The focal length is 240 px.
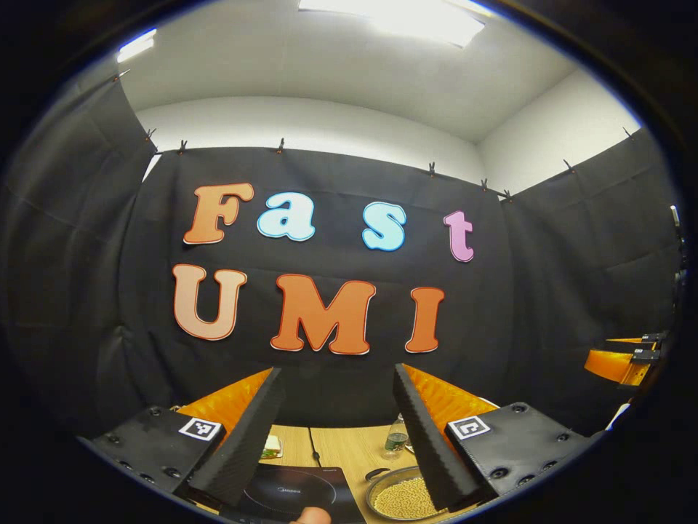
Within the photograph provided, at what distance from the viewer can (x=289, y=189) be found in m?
0.954

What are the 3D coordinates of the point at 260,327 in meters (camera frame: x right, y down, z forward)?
(-0.312, 0.264, 0.756)

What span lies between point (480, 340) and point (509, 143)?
7.661ft

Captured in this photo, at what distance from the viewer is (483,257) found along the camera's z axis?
1.012m

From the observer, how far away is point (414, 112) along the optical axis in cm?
211.0

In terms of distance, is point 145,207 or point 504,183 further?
point 504,183

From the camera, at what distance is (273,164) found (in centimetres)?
99.6

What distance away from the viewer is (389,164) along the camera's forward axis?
1.118 m

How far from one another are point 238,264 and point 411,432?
0.843m

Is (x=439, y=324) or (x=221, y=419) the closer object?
(x=221, y=419)

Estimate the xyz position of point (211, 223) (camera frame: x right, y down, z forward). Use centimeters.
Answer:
(-56.2, -18.2, 82.3)

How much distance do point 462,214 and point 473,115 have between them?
1953 mm

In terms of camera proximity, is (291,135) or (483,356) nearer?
(483,356)

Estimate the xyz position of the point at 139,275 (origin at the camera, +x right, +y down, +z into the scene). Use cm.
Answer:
(-85.3, 5.9, 66.0)

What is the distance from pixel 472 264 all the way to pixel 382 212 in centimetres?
50.5

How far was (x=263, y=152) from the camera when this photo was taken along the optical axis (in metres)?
1.016

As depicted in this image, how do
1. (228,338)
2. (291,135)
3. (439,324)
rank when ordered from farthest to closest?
(291,135), (439,324), (228,338)

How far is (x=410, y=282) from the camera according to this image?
882mm

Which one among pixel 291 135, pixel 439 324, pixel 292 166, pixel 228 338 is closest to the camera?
pixel 228 338

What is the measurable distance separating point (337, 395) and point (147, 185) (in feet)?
4.534

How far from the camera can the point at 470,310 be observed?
89.9cm

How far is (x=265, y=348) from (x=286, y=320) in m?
0.143

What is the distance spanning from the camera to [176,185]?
0.837 m
